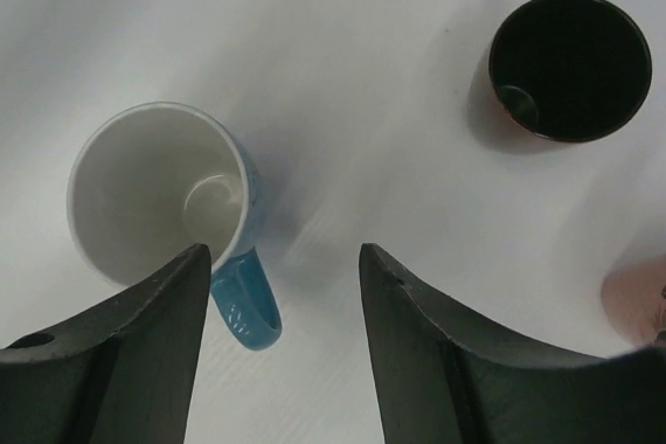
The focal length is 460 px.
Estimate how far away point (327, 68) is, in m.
0.295
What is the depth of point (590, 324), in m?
0.260
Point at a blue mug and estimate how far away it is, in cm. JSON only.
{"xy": [164, 182], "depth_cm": 25.7}
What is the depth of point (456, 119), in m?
0.282
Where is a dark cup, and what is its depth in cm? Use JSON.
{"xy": [569, 62], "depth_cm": 22.5}
